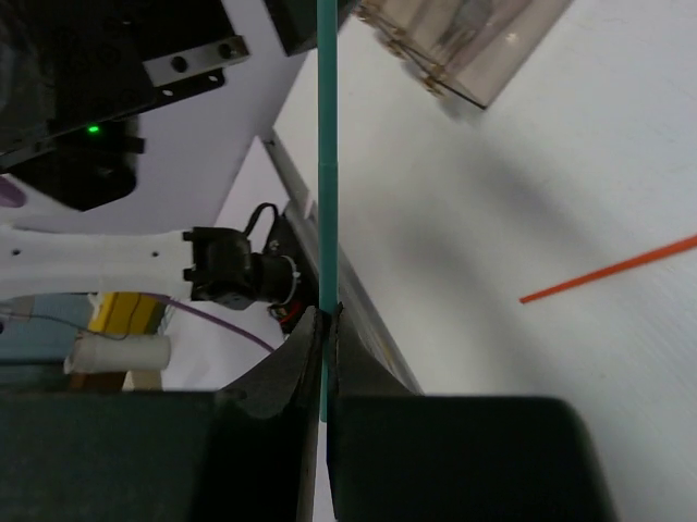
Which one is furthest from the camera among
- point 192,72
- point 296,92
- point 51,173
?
point 296,92

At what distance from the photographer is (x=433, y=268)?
1.302ft

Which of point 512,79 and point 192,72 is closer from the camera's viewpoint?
point 192,72

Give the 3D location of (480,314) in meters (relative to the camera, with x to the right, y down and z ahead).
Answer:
(0.109, 0.039, 0.351)

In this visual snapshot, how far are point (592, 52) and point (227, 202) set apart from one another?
2.097 ft

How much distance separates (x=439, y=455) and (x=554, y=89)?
36.2cm

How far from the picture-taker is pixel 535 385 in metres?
0.308

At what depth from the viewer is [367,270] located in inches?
18.57

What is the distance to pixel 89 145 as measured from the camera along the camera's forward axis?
0.249 meters

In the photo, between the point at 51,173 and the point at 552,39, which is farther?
the point at 552,39

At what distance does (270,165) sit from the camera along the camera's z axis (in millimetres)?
676

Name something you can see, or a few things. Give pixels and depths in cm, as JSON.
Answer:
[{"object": "orange-red chopstick", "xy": [611, 270], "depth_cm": 27.6}]

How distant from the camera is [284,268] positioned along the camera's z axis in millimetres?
539

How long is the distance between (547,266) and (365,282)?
0.205 m

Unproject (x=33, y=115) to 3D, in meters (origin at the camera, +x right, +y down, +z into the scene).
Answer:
(-0.103, -0.050, 0.137)

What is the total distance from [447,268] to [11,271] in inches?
15.89

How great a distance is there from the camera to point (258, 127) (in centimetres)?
73.0

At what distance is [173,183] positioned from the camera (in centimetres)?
74.3
